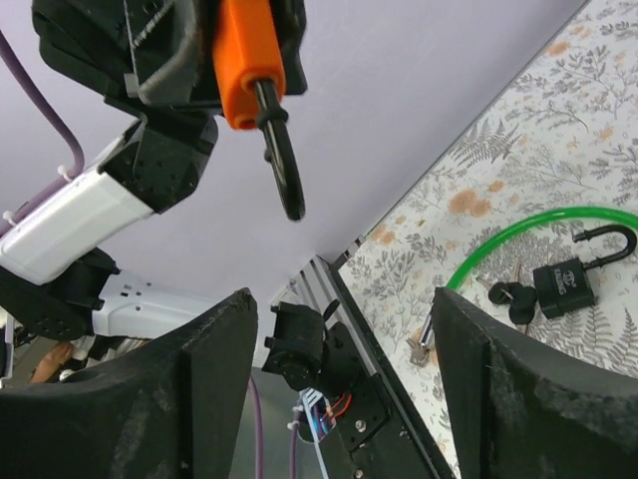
What is the distance between the camera and the point at (116, 36) in inches? Round it. Leave out the unit.
Answer: 11
Looking at this photo, what's the depth of the point at (399, 215) in inches? Round it. Leave out the unit.
Answer: 29
The point at (161, 112) and the point at (399, 215): distance in inches? Round it. Leave out the unit.
Answer: 20
The point at (161, 112) or the point at (564, 49): which one is nearer the camera?
Answer: point at (161, 112)
Estimate the distance from the camera to the point at (127, 244). Measure in inches. Round it. Leave out the unit.
Answer: 30
For the point at (323, 98) and the point at (481, 304), which is farther from the camera?
Answer: point at (323, 98)
